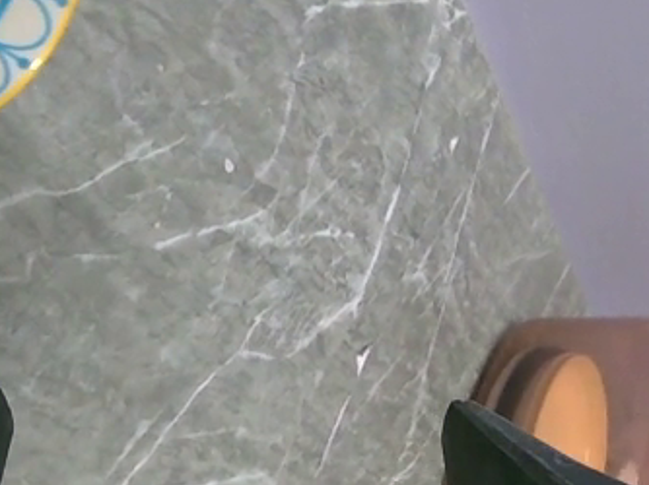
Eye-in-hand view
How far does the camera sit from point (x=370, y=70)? About 51.3 centimetres
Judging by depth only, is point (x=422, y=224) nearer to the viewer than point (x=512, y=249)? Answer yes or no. Yes
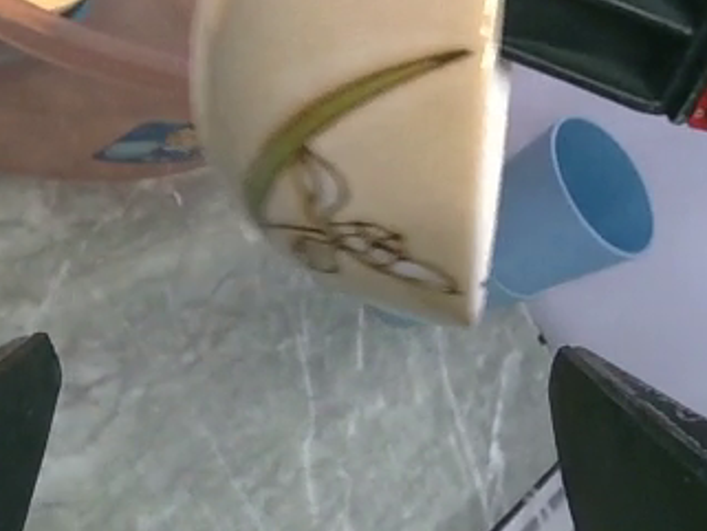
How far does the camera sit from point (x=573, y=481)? About 13.6 centimetres
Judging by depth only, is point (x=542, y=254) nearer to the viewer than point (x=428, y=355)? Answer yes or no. Yes
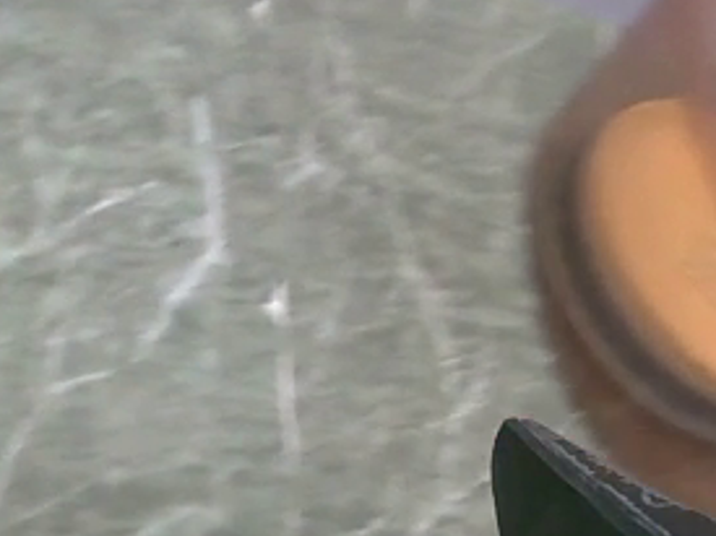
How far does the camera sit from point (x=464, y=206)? About 59.2 centimetres
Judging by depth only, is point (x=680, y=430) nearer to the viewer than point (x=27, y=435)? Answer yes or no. No
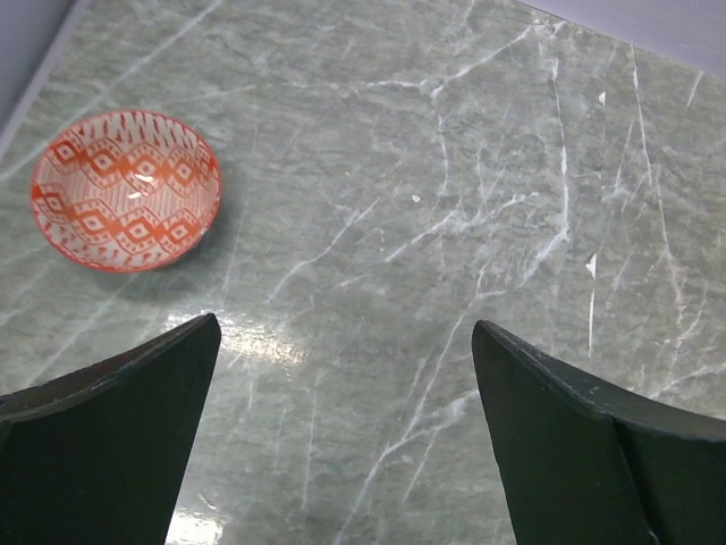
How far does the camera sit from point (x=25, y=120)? About 35.0 centimetres
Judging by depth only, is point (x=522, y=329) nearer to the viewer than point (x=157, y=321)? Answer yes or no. No
